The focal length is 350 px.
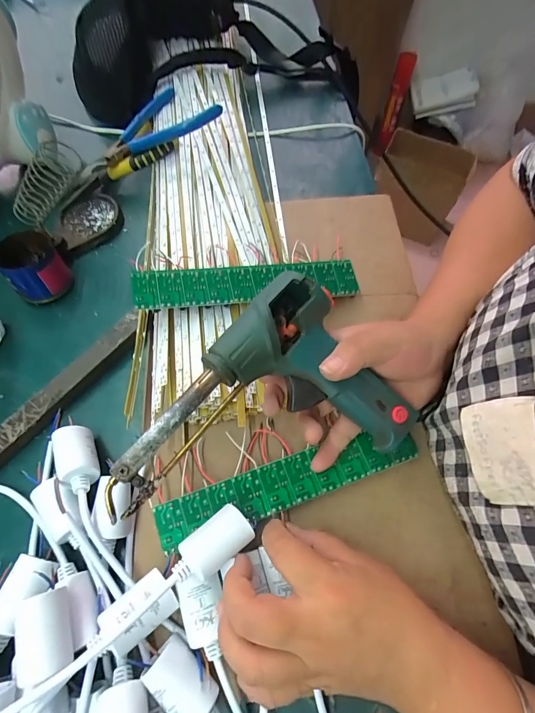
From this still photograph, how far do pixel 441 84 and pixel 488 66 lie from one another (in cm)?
11.4

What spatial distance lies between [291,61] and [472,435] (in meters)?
0.49

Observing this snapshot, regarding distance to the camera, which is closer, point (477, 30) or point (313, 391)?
point (313, 391)

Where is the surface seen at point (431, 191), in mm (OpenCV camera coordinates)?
(505, -502, 1106)

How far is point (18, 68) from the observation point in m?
0.38

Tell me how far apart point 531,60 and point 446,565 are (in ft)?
4.32

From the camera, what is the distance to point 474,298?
0.886 ft

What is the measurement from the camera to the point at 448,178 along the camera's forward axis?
1089 mm

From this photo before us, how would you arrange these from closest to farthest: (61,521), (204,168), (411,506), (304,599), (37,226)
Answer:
1. (304,599)
2. (61,521)
3. (411,506)
4. (37,226)
5. (204,168)

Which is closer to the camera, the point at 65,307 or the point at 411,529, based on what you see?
the point at 411,529

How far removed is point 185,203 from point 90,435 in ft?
0.81

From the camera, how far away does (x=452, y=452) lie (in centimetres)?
23.0

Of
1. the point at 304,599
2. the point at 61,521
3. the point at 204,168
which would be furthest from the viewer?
the point at 204,168

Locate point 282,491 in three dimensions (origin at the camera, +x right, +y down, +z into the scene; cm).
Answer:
(1.2, 10.4, 25.7)

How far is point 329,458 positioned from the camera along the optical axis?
0.26m

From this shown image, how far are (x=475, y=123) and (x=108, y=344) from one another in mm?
1281

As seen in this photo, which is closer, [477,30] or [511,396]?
[511,396]

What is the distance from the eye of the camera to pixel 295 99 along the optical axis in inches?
18.04

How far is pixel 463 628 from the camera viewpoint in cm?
22.8

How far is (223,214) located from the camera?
36.2 centimetres

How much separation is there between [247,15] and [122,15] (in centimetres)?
15.2

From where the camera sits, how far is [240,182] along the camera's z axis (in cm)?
38.6

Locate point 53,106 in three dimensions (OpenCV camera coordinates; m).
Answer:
(-0.301, -0.349, 0.510)
